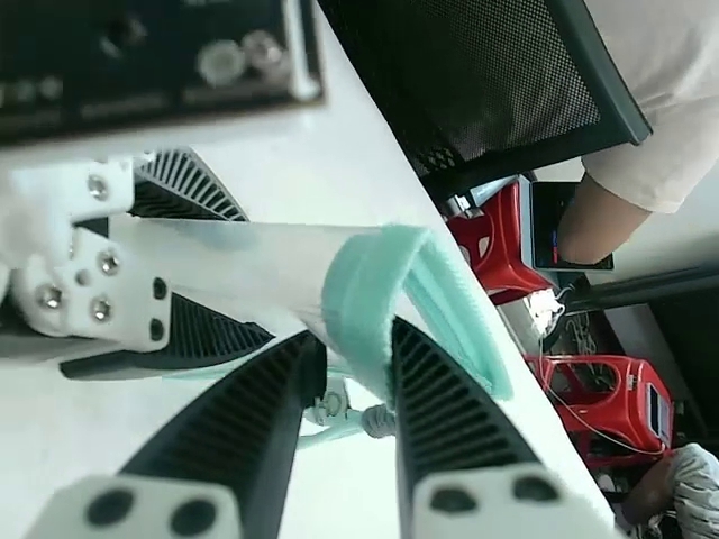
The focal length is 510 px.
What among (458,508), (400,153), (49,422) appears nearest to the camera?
(458,508)

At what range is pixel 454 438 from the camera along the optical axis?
0.313ft

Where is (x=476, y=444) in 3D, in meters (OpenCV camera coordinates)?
(0.019, 0.032, 0.093)

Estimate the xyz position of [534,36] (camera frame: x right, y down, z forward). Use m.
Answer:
(0.175, -0.252, 0.548)

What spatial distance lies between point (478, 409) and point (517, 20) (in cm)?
55.3

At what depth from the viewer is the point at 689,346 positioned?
2.106m

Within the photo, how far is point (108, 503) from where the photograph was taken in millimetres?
75

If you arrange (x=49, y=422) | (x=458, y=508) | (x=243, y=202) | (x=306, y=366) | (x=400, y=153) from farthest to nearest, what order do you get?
(x=400, y=153), (x=243, y=202), (x=49, y=422), (x=306, y=366), (x=458, y=508)

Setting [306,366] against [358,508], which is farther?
[358,508]

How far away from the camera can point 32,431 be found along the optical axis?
0.249 metres

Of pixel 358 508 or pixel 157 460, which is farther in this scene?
pixel 358 508

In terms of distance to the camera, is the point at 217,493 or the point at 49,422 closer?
the point at 217,493

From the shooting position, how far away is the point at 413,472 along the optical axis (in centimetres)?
9.0

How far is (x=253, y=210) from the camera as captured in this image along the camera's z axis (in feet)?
1.229

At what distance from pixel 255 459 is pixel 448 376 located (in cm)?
4.6

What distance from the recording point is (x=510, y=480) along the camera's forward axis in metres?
0.082

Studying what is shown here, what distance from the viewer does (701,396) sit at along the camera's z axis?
215.2 centimetres

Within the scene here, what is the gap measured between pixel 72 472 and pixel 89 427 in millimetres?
23

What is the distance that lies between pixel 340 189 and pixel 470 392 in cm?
35.7

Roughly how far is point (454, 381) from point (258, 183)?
306mm

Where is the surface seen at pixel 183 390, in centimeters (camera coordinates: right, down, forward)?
(-11.4, 7.3, 30.9)

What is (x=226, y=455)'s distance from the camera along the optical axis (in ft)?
0.291

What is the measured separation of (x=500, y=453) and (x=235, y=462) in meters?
0.047
